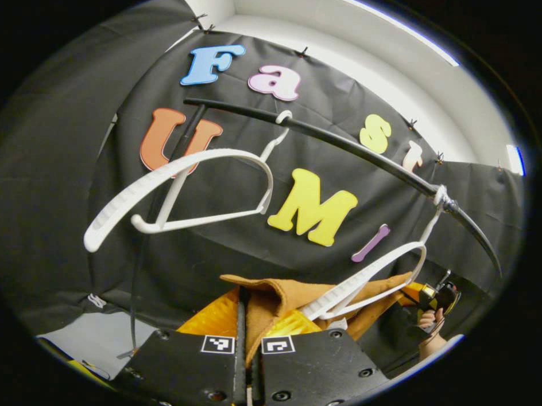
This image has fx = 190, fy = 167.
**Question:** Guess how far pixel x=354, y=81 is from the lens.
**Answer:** 65.3 centimeters

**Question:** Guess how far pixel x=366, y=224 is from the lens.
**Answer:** 78.1 centimeters

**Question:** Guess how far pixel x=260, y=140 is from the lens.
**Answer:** 65.7 centimeters

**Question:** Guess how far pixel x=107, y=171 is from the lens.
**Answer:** 52.7 centimeters

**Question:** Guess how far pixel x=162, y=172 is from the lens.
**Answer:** 9.0 centimeters

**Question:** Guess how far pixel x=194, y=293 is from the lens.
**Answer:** 72.1 centimeters

